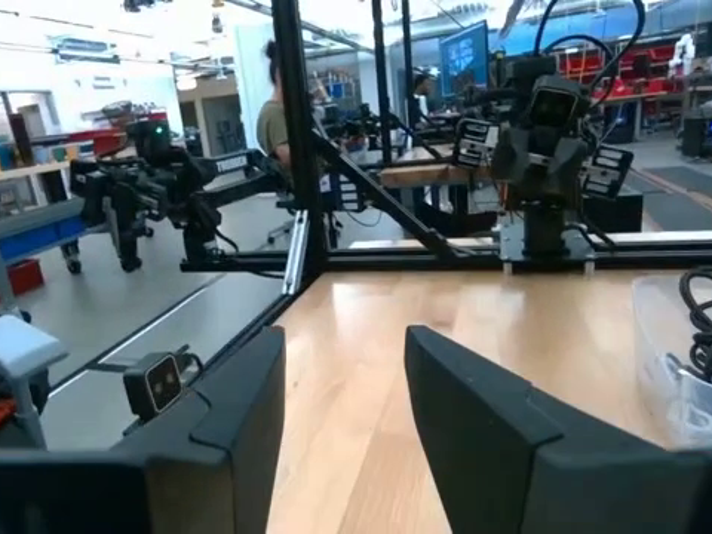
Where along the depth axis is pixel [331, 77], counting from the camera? Approximately 4.80 meters.
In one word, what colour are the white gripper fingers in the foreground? Black
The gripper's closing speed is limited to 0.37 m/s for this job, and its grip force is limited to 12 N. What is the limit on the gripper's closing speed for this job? The gripper's closing speed is limited to 0.37 m/s.
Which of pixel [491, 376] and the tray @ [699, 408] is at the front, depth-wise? Pixel [491, 376].
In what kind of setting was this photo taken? It was taken in a robotics laboratory or workshop.
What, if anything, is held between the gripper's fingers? Nothing at all
